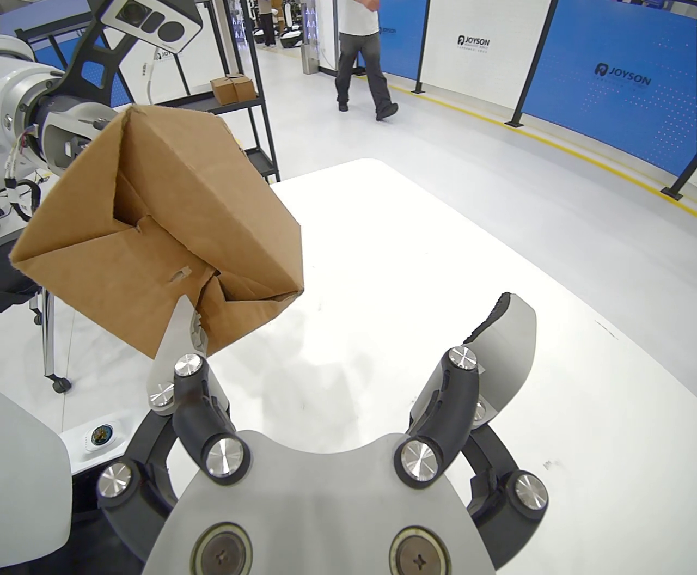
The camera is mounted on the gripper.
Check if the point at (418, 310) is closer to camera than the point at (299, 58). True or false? True.
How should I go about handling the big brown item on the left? Grip it gently and support it, since its folded flaps could crush or pop open.
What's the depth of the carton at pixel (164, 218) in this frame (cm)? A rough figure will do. ~11 cm.
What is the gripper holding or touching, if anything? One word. Box
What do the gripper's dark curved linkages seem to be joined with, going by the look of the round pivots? The round pivots look like shiny metal pins or caps.
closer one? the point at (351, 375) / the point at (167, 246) The point at (167, 246).
